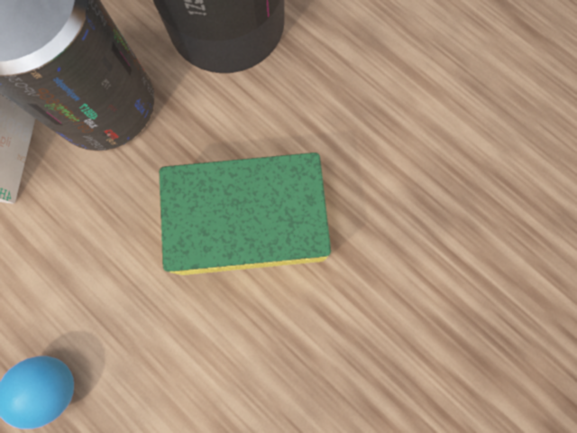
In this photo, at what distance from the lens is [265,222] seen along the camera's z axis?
0.821 ft

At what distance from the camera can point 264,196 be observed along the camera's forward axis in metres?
0.253

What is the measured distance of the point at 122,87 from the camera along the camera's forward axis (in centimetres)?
25.1

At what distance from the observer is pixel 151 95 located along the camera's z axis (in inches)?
11.54

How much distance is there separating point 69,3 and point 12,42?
3.2 cm

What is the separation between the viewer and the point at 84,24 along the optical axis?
20.1 centimetres

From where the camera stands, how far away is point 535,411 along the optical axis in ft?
0.870

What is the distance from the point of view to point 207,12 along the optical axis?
0.243 metres

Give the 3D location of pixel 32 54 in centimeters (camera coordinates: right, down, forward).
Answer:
(-11.6, -7.4, 19.2)

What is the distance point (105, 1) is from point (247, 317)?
0.259 meters

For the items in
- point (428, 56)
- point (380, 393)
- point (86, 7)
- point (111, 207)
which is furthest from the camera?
point (428, 56)

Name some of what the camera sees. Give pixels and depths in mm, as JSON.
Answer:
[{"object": "ball", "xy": [35, 391], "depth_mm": 233}]

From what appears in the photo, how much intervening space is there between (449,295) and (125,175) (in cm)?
23.5

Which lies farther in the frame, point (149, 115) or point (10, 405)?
point (149, 115)

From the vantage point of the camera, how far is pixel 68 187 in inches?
11.56

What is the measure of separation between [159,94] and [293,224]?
0.146 m

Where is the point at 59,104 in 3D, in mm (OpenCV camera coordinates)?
(-122, -60, 226)

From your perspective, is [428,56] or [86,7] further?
[428,56]
